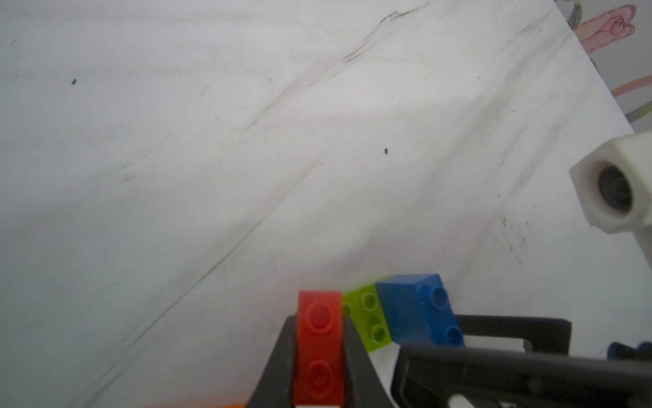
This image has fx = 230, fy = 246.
Euclidean the surface at x=358, y=112–the red brick at pixel x=319, y=359 (mm) ... 161
depth at the red brick at pixel x=319, y=359 (mm) ... 72
3D distance between the surface at x=459, y=113 and the surface at x=525, y=30 (mm) ... 185
range the surface at x=83, y=8 to the surface at x=392, y=252 (mm) ... 251
depth diff the surface at x=459, y=113 - the surface at x=392, y=252 (mm) ... 56
foreground pick, the surface at x=294, y=105 vs the surface at x=525, y=30 ... surface at x=294, y=105
